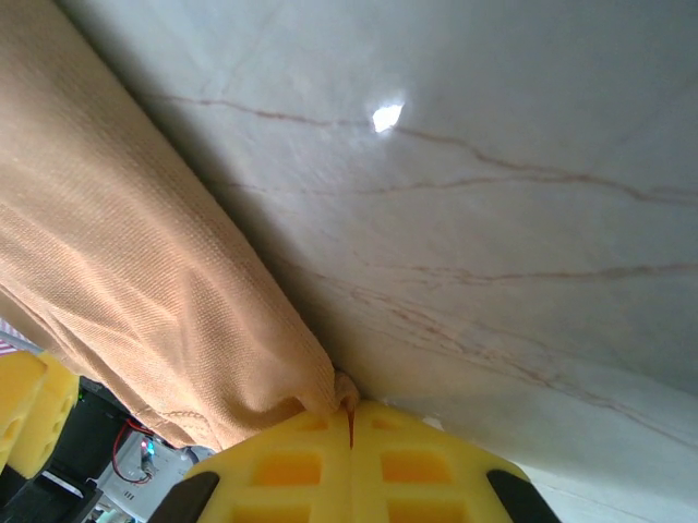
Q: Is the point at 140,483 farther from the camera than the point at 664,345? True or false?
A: True
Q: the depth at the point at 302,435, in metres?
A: 0.075 m
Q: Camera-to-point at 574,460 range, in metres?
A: 0.069 m
